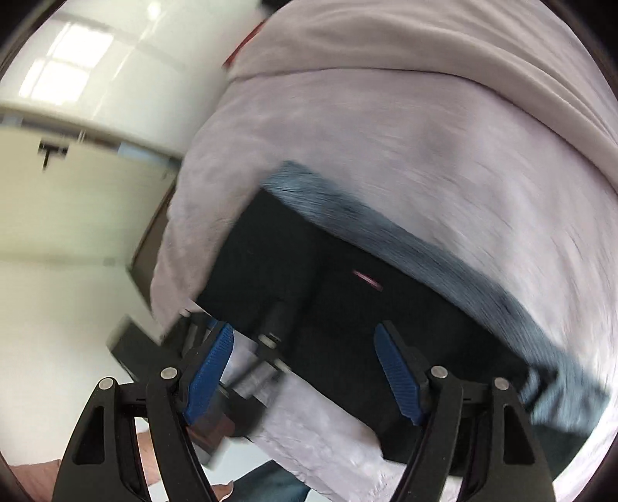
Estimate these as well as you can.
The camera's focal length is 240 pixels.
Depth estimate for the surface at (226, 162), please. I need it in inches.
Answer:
Roughly 12.9 inches from the viewpoint.
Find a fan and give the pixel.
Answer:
I can't spot any fan.
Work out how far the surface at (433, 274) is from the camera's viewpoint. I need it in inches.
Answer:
Around 8.2 inches.
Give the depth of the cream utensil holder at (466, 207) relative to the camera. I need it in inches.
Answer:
I can't find the cream utensil holder in this picture.
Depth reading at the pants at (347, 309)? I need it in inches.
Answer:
I'd say 9.1 inches.
